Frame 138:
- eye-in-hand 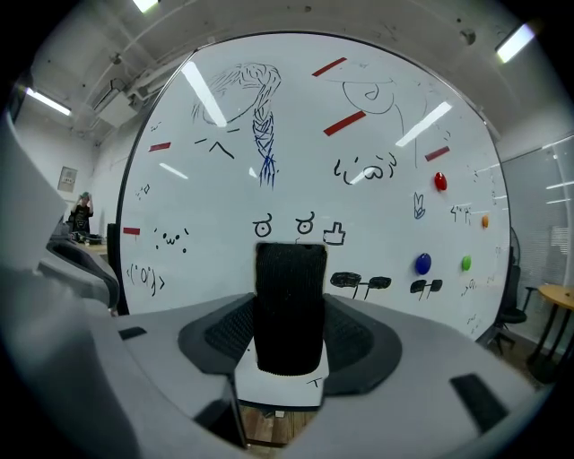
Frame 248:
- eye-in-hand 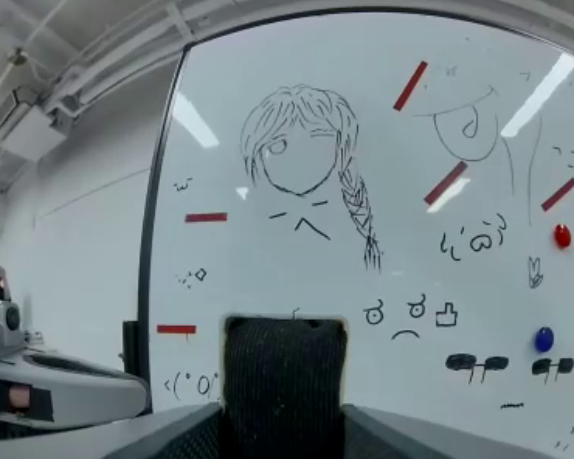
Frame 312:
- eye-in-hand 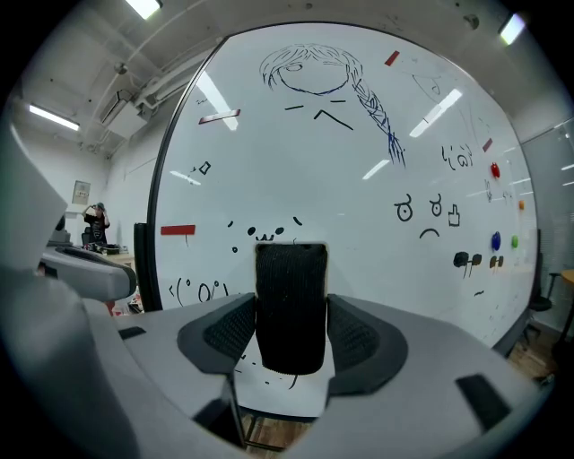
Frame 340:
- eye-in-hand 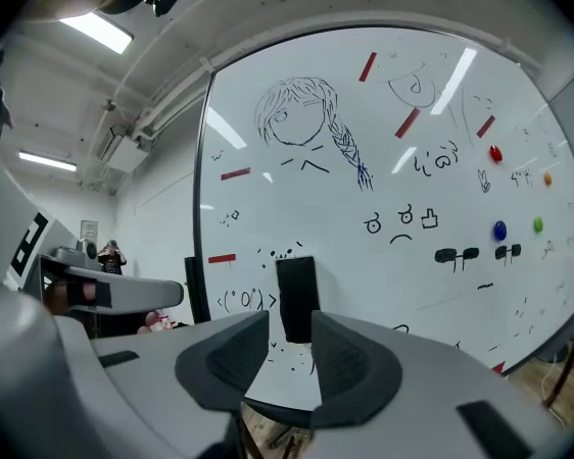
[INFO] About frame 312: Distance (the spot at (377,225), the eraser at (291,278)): 8.8 cm
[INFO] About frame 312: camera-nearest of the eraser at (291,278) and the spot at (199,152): the eraser at (291,278)
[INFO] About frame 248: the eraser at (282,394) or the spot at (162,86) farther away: the spot at (162,86)
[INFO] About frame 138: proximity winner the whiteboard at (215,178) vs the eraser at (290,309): the eraser
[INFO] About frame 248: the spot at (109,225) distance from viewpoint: 162.8 cm
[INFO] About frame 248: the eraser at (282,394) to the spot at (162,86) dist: 259.4 cm
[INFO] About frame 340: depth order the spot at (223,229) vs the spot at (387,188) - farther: the spot at (223,229)
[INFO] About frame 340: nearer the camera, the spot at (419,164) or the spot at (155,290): the spot at (155,290)
